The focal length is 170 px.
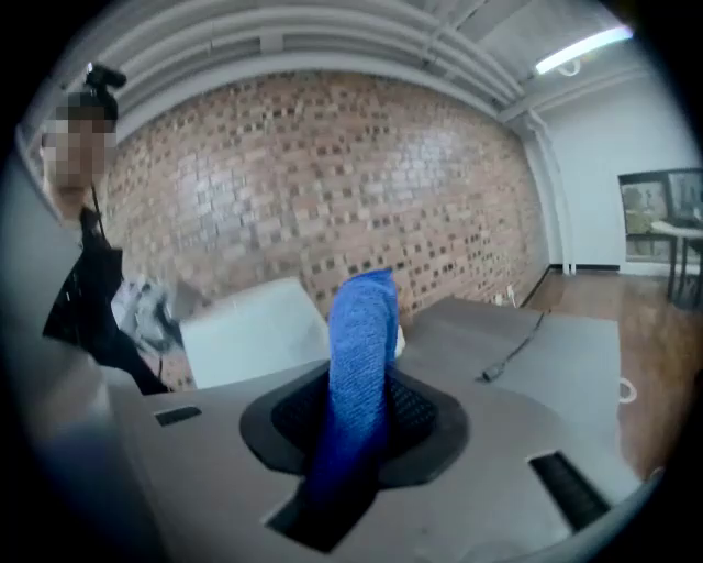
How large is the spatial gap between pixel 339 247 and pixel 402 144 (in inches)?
31.02

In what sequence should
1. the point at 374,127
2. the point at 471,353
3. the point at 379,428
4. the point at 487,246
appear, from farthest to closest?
1. the point at 487,246
2. the point at 374,127
3. the point at 471,353
4. the point at 379,428

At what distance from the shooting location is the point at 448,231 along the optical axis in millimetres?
980

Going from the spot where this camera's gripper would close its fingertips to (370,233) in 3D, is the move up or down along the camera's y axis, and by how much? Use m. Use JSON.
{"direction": "up", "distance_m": 0.286}

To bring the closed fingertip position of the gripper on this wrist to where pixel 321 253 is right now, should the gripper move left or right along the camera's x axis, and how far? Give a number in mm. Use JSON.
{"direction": "left", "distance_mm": 137}

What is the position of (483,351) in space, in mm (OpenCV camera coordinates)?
(396, 217, 396)

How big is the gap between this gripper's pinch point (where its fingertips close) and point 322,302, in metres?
0.688

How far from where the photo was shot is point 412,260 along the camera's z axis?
2.979 feet

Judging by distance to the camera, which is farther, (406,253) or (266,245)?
(406,253)

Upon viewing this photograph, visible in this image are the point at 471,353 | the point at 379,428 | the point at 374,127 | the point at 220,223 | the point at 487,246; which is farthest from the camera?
the point at 487,246

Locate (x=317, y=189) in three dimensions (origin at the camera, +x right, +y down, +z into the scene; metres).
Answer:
(-0.165, -0.433, 0.735)

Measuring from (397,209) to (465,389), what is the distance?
0.856 m

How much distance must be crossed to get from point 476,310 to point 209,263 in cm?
121.1

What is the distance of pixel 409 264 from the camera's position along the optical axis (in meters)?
0.902

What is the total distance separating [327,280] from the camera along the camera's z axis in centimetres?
78.0

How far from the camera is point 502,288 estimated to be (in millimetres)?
1229

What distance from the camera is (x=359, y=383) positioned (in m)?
0.079

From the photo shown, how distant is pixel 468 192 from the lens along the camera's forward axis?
3.372 feet

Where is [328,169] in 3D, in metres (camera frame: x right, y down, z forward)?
(-0.116, -0.549, 0.739)

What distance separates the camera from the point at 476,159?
41.55 inches

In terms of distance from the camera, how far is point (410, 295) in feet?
2.999

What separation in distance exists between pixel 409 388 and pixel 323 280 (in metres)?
0.727

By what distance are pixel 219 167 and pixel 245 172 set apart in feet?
0.494

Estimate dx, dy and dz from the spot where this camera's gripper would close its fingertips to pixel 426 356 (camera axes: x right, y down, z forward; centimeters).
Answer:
(25.0, 20.0, 37.7)

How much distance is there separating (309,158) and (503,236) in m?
1.720

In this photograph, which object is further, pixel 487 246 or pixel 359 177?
pixel 487 246

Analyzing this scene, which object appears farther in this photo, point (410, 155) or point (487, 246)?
point (487, 246)
